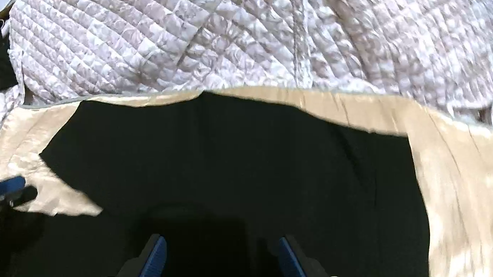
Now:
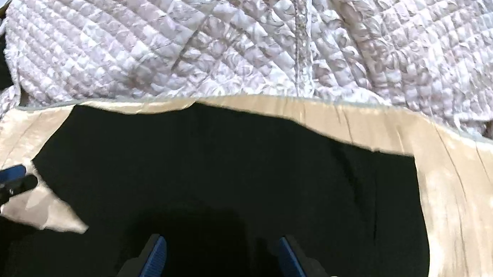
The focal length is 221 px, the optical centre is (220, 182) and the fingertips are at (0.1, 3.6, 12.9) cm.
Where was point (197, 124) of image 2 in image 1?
[203, 114]
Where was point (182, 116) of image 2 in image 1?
[189, 107]
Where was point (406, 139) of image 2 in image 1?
[400, 122]
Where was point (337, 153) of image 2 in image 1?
[336, 135]
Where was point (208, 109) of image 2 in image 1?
[215, 98]
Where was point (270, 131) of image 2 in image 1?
[272, 118]
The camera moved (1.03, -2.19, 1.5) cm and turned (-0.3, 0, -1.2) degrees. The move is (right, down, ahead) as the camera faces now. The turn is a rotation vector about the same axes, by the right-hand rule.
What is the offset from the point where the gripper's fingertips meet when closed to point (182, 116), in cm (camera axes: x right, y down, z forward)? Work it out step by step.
In image 1: (189, 107)
Lens distortion: too large to triangulate
Depth by eye ≈ 26.4 cm
Right of the camera ≈ -4.8 cm
Down from the camera ≈ -8.2 cm
Offset = (right, down, depth) - fingertips = (-4.8, -8.2, 26.4) - (0.1, 3.6, 12.9) = (-4.9, -11.8, 13.5) cm
Between the fingers? no
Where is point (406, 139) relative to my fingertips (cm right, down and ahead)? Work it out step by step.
In image 1: (400, 122)
Lens distortion: too large to triangulate
Depth by eye ≈ 19.4 cm
Right of the camera ≈ 22.8 cm
Down from the camera ≈ -5.2 cm
Offset = (right, down, depth) - fingertips = (22.8, -5.2, 19.4) - (0.1, 3.6, 12.9) = (22.7, -8.8, 6.5) cm
Between the fingers? no
